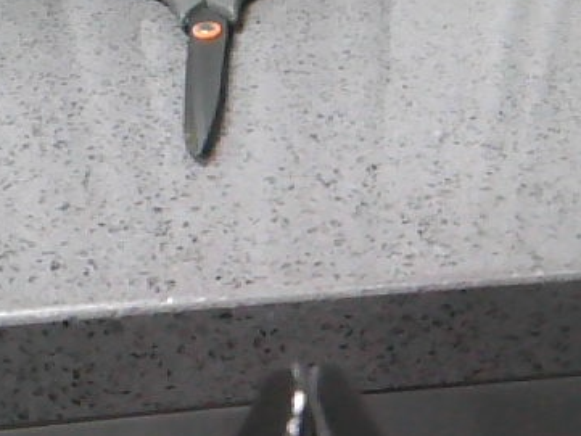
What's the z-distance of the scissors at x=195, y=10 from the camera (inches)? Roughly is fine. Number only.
13
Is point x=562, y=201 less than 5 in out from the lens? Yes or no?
No
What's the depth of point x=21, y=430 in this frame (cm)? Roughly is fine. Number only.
21
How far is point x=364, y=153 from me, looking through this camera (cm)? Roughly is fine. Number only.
25
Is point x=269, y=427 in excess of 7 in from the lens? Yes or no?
No
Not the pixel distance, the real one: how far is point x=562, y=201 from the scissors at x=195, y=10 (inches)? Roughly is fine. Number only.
7
